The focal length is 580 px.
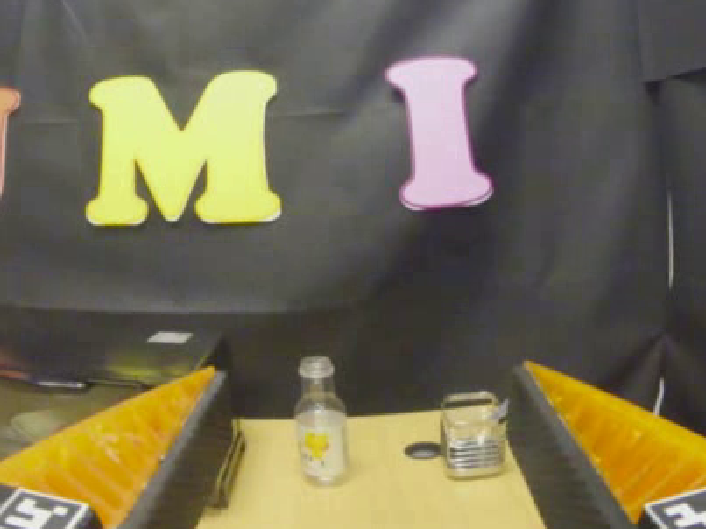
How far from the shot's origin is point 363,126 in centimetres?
97.0

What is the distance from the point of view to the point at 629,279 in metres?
1.034

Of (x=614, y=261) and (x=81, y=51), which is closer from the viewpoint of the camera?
(x=81, y=51)

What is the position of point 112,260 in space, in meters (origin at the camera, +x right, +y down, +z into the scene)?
(-0.429, 0.006, 0.951)

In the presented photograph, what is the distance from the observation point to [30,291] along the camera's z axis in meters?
0.924

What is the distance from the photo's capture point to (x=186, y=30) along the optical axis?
0.922m

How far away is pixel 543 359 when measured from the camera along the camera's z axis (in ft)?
3.423

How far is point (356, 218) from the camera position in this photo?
984 mm

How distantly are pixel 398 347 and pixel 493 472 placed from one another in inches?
15.53

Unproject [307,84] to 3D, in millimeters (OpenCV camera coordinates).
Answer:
(-83, -361, 958)

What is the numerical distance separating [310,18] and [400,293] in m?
0.598

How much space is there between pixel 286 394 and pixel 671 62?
103.3cm

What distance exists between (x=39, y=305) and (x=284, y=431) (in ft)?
1.695

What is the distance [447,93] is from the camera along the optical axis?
971mm

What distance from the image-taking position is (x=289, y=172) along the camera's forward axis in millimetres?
969

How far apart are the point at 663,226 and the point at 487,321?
0.426 metres

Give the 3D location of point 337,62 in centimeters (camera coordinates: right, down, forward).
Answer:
(-2.9, -41.1, 95.6)

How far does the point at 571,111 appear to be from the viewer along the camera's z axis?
998 millimetres

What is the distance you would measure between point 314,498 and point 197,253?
536mm
